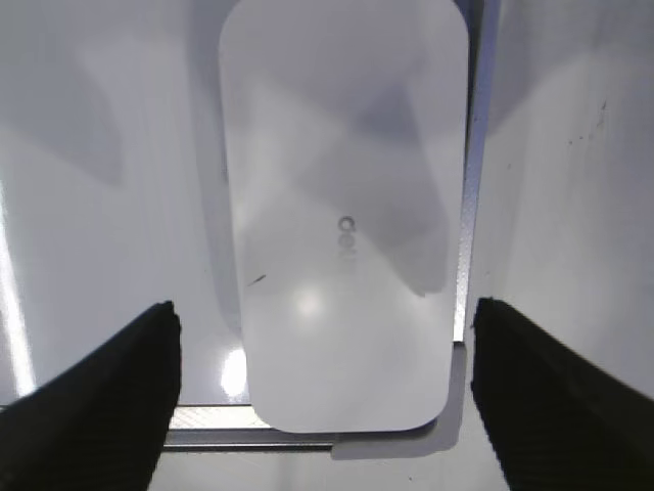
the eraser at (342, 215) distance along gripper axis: 3 centimetres.
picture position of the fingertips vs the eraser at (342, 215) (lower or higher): Lower.
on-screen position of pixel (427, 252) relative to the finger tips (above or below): Above.
